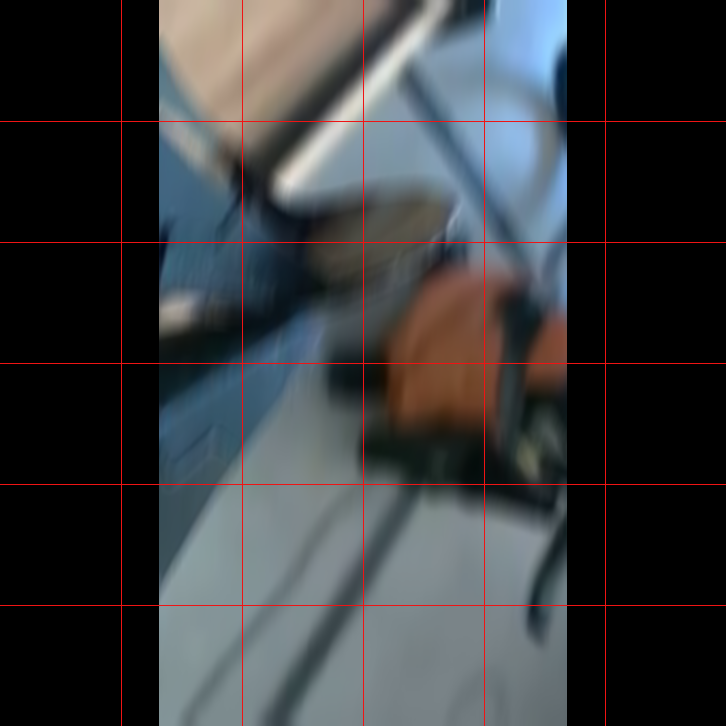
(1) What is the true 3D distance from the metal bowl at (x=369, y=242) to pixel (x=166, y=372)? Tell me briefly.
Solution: About 0.05 metres.
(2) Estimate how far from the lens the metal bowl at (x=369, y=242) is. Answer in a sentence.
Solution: The camera is 0.12 metres from the metal bowl at (x=369, y=242).
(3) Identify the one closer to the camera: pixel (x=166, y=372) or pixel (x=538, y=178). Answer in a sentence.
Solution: The nearer one is pixel (x=166, y=372).
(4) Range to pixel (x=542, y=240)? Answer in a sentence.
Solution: I'd say 2.09 metres.
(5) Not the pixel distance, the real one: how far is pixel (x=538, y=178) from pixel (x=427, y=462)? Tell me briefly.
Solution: Around 1.05 metres.
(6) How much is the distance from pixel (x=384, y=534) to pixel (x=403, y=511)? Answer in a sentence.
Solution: It comes to 0.07 metres.
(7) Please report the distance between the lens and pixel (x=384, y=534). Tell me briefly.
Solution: 1.79 metres from the camera.
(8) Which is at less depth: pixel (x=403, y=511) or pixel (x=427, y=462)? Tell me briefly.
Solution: Pixel (x=427, y=462), by the look of it.
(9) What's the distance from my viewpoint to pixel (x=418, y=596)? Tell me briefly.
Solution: Estimated at 1.89 metres.
